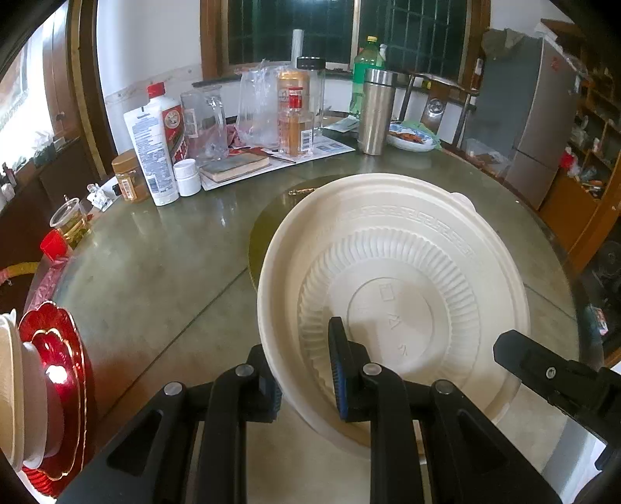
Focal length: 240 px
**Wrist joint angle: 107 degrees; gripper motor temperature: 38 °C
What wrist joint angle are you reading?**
My wrist joint angle reads 107 degrees.

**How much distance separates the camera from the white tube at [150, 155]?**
252 millimeters

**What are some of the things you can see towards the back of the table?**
Bottles, jars, a glass mug, a steel tumbler, a plastic bag

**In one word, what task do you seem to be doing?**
Grasping

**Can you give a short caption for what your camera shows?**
Gripper at a pale bowl

